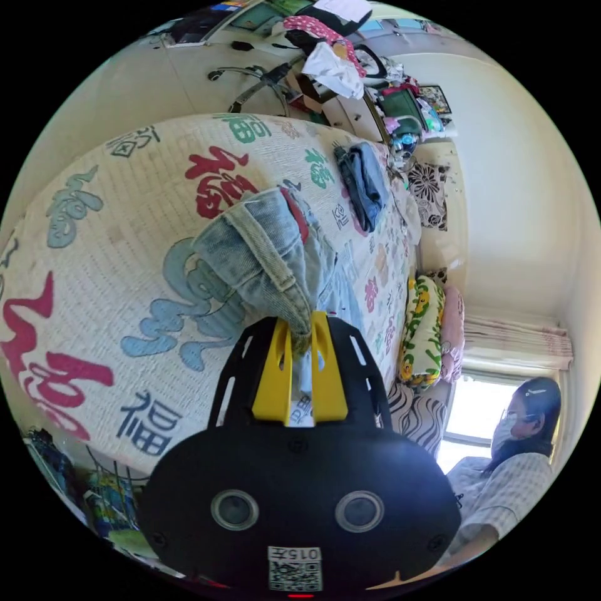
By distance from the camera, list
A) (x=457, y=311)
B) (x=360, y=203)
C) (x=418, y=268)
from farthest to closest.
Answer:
(x=418, y=268), (x=457, y=311), (x=360, y=203)

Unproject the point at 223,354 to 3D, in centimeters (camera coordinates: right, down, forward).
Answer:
(-10.0, 6.0, 20.3)

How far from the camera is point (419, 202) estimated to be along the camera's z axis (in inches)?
41.52

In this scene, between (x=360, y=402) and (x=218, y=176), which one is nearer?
(x=360, y=402)

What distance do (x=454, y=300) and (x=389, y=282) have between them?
0.972 metres

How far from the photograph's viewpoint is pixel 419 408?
0.995 m

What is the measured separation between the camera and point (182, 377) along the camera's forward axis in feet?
0.540

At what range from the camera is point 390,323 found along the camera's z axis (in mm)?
801

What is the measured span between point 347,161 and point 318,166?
10.5 cm

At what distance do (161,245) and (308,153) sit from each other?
343mm

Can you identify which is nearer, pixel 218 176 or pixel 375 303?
pixel 218 176

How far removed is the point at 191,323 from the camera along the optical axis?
6.85 inches

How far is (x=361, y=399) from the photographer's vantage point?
2.55 inches

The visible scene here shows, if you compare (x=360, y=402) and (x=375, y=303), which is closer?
(x=360, y=402)

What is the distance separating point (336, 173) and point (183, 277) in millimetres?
433

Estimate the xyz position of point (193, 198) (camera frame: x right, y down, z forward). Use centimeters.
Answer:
(-12.7, -12.5, 15.6)

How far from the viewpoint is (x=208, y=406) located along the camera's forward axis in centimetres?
18.0

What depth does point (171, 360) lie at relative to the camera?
0.512 feet

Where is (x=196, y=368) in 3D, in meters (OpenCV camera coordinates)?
(-0.128, 0.074, 0.178)

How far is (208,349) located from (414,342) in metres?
1.281

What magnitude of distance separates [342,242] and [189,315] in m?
0.353

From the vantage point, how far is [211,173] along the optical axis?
0.163 metres

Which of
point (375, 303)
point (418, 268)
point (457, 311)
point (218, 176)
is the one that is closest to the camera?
point (218, 176)
